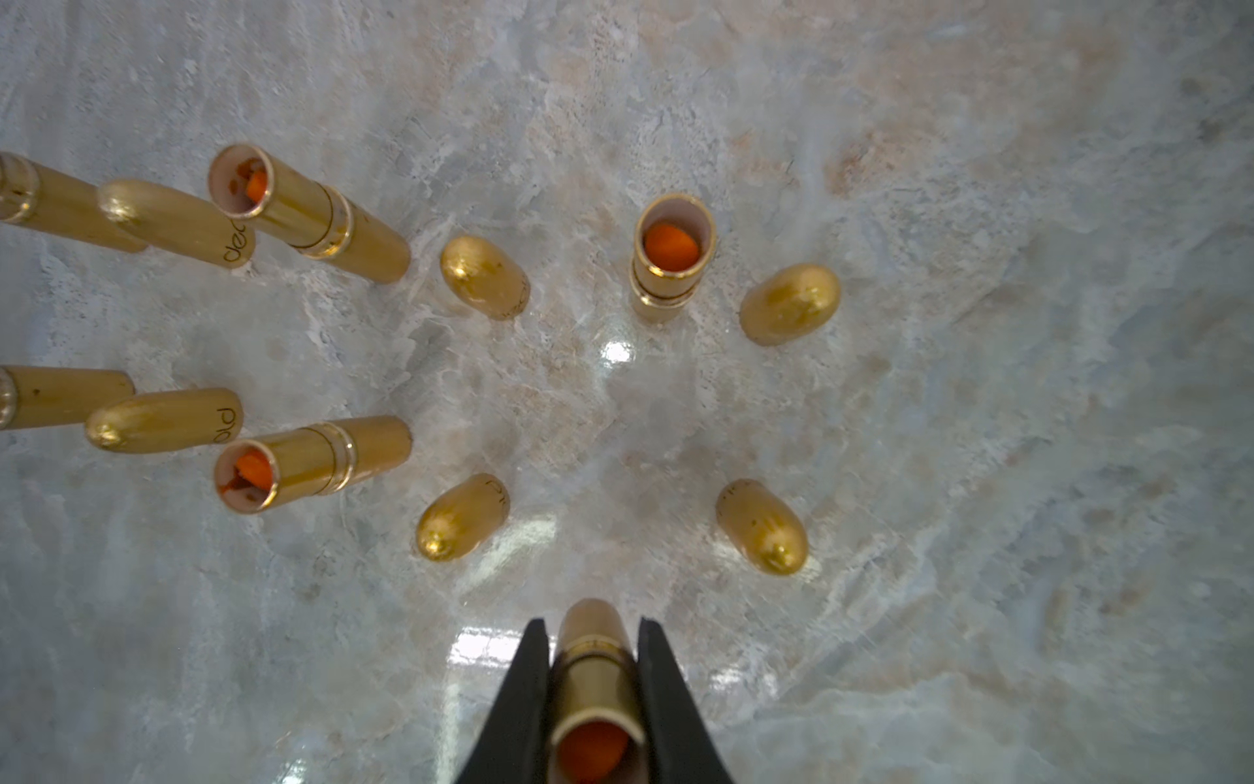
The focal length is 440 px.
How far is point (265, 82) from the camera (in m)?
0.162
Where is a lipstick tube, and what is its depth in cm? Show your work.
Position in the image: (302, 210)
Edges: (292, 246), (326, 185)
Size in pixels = sqrt((326 - 292)^2 + (246 - 185)^2) = 70 px
Real size ≈ 1.7 cm
Depth = focal length * real size / size in pixels = 440 * 1.7 / 70 = 10.7 cm
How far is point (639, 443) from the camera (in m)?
0.152
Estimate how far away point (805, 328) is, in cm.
11.8
